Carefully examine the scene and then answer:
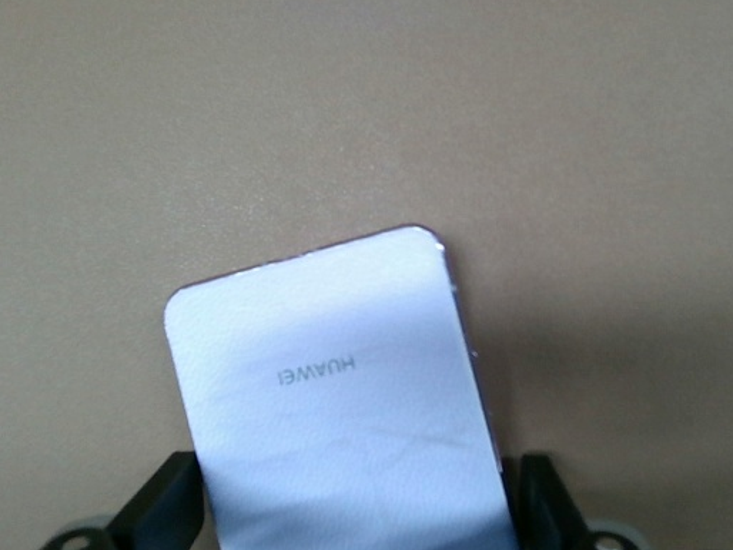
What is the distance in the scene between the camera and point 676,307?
0.14 metres

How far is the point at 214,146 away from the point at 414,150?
0.06m

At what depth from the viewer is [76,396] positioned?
16.5 cm

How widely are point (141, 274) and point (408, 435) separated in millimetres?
90

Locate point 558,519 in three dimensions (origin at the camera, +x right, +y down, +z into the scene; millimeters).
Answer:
(41, 52, 115)

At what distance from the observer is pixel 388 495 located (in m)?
0.14

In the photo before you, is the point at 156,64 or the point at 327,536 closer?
the point at 327,536

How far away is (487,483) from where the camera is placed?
13.3cm

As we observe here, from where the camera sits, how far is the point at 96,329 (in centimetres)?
16.5

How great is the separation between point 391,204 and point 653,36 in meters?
0.09

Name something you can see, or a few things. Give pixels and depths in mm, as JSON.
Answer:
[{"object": "phone", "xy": [335, 409], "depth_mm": 137}]

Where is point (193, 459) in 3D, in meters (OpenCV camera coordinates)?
(-0.045, 0.048, 0.147)

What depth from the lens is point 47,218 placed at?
168 mm

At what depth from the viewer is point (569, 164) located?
0.482ft

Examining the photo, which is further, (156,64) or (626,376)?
(156,64)

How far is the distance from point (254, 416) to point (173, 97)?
3.74 inches

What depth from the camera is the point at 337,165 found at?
156mm

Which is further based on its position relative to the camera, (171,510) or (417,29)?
(417,29)
